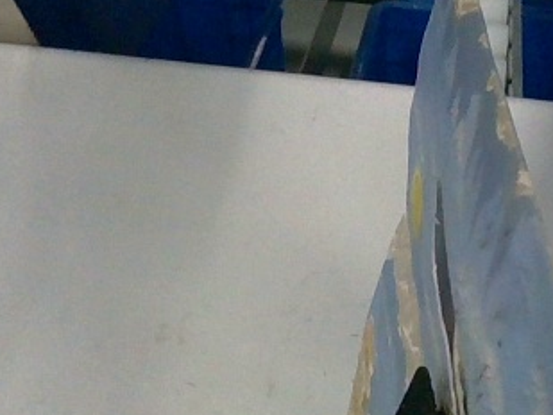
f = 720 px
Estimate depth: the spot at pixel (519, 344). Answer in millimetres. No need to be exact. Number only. 74
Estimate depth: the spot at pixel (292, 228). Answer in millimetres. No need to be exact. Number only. 277
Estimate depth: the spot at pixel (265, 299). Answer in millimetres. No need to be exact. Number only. 264
